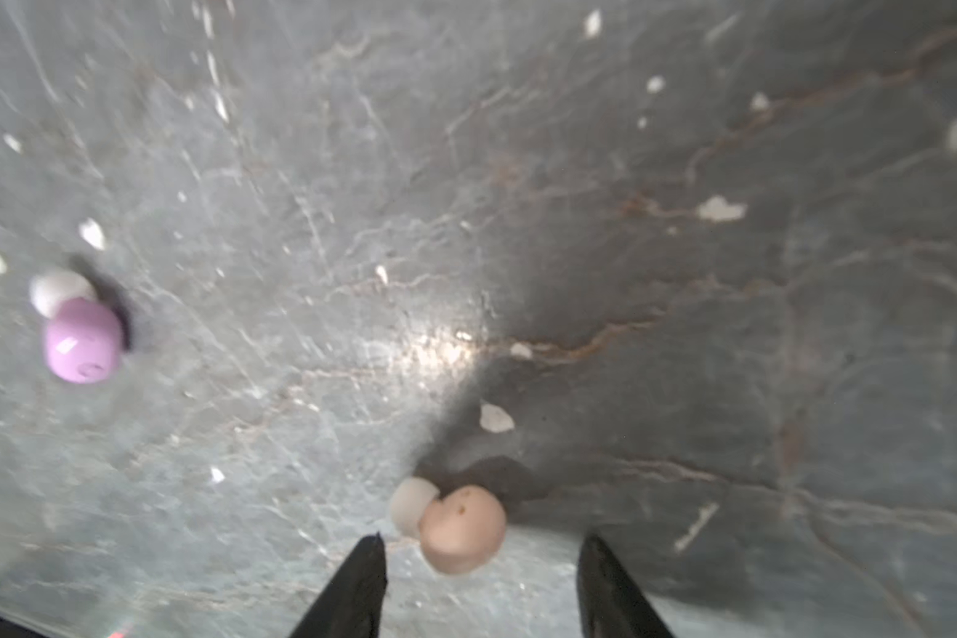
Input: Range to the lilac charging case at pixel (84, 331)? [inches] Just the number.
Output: 4.2
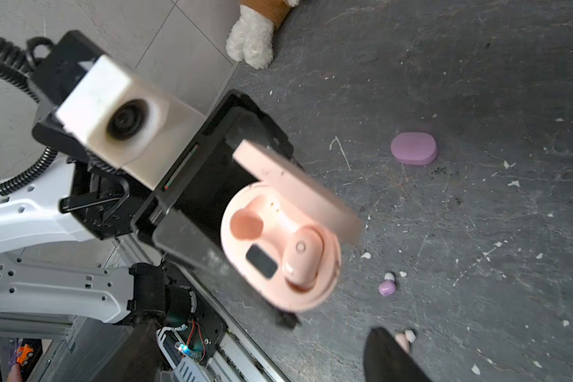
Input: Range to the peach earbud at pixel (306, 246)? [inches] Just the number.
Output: 5.3
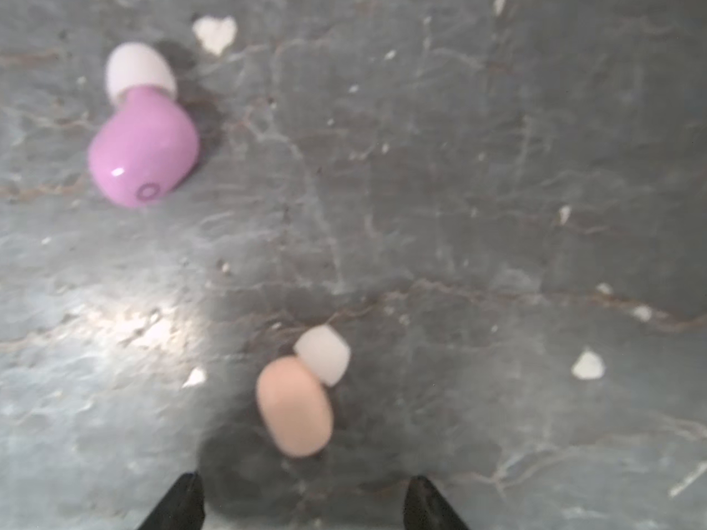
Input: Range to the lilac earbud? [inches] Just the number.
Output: 2.6
